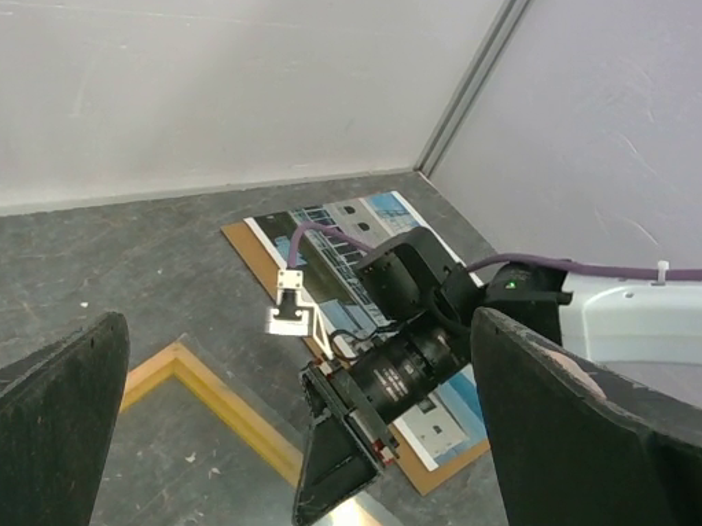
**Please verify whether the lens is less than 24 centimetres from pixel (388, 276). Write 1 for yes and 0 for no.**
0

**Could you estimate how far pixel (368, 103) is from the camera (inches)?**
I'd say 35.9 inches.

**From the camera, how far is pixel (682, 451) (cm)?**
I'd estimate 7.0 centimetres.

